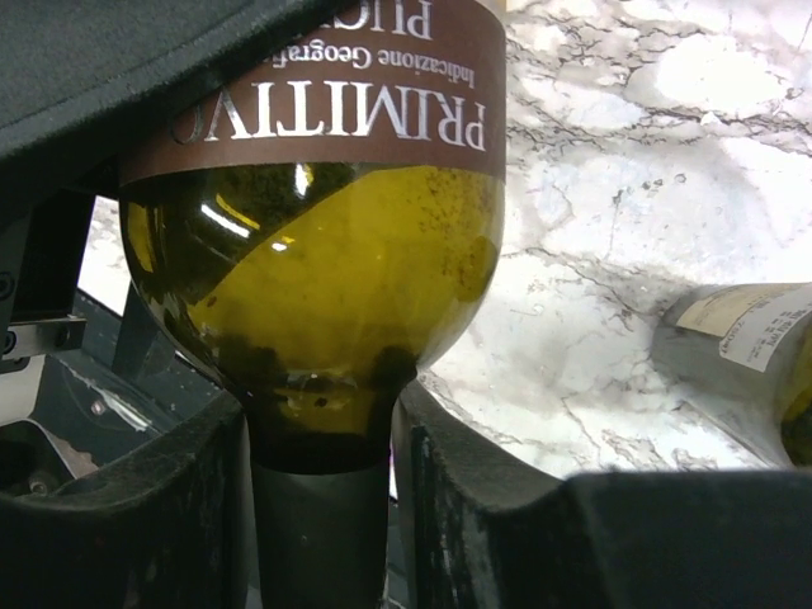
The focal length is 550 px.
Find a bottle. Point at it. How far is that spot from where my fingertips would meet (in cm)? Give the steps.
Where the fingertips would meet: pixel (331, 378), depth ≈ 14.9 cm
Bottle: pixel (312, 193), depth ≈ 8.2 cm
Ahead = object depth - fingertip depth = 8.2 - 14.9 = -6.7 cm
Right of the fingertips ≈ 0.0 cm
Down from the fingertips ≈ -3.6 cm
Distance = √(ahead² + right² + down²) = √((-6.7)² + 0.0² + (-3.6)²) = 7.6 cm
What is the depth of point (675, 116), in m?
0.329
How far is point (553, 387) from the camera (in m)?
0.355
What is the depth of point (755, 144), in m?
0.317
